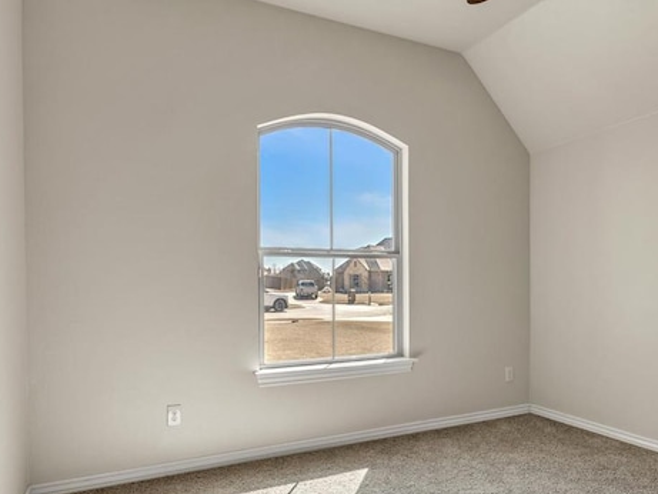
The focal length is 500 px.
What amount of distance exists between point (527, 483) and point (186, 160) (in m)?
2.72

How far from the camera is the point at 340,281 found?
3560 mm

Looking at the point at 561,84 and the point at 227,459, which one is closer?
the point at 227,459

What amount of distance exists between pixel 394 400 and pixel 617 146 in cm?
244

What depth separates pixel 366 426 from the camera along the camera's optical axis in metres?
3.47

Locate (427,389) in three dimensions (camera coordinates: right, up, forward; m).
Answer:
(0.76, -1.09, 3.71)

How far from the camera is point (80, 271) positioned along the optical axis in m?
2.75

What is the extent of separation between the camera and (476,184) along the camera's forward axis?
4005 millimetres

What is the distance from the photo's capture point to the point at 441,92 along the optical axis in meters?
3.92

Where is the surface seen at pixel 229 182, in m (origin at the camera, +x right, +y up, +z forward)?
(-0.61, 0.39, 3.14)

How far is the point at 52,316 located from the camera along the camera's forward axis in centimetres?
268

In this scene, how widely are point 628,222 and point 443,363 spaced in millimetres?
1662

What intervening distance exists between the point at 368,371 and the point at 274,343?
703 millimetres

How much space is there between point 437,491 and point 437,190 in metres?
2.17

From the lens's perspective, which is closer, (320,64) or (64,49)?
(64,49)

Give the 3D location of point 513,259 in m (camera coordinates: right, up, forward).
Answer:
(1.55, -0.11, 4.15)

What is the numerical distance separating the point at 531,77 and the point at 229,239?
2.52 metres

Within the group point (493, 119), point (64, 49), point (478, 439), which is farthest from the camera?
point (493, 119)

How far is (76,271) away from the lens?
108 inches

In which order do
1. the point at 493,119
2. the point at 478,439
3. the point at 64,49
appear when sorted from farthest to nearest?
1. the point at 493,119
2. the point at 478,439
3. the point at 64,49

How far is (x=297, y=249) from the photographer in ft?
11.2

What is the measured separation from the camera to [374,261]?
3722 mm

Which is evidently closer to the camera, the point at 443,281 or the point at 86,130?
the point at 86,130
